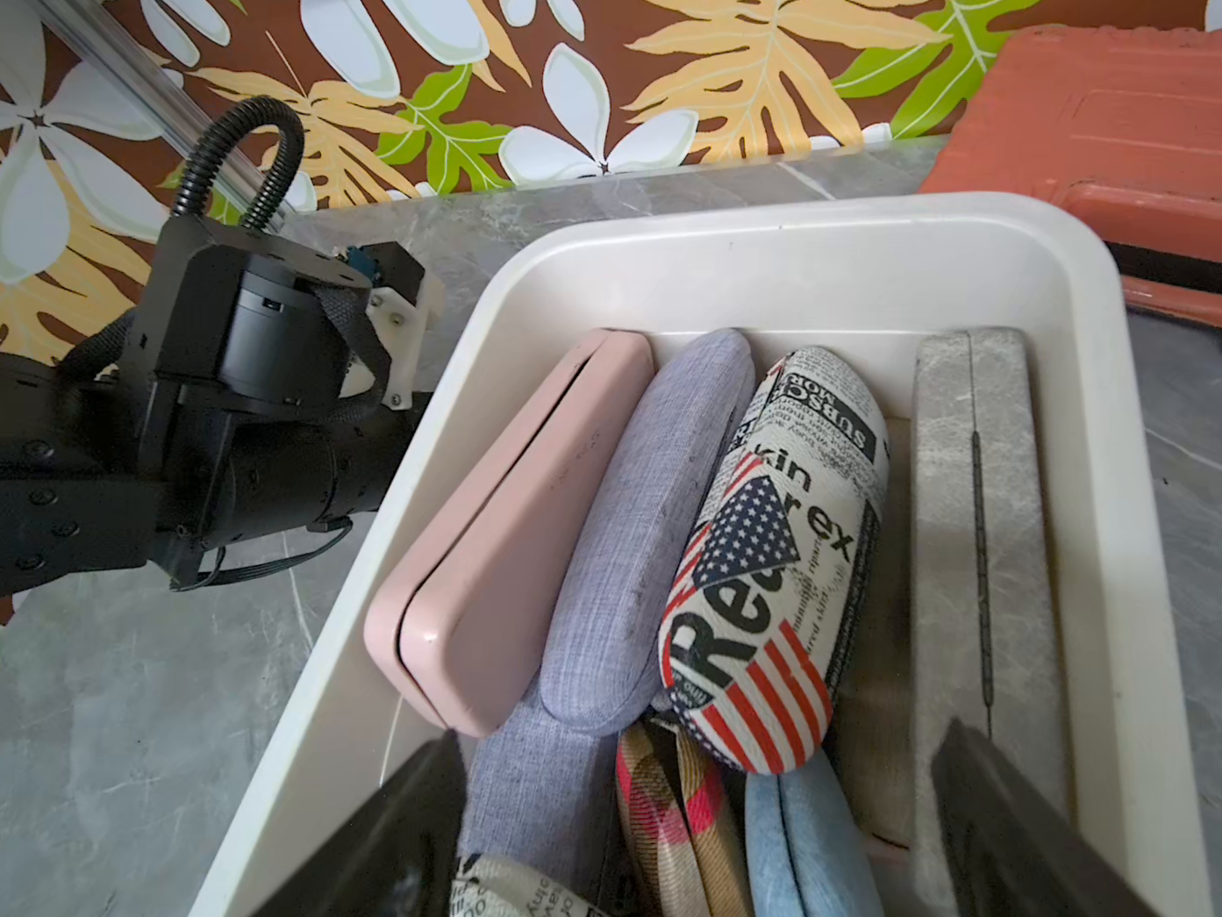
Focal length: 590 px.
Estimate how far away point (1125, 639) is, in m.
0.13
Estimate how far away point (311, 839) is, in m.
0.17
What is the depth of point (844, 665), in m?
0.19
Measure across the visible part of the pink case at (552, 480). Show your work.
Real size ≈ 16.0 cm
Edges: (411, 703), (643, 337)
Size in the image = √((643 - 411)² + (703 - 337)²) = 433 px
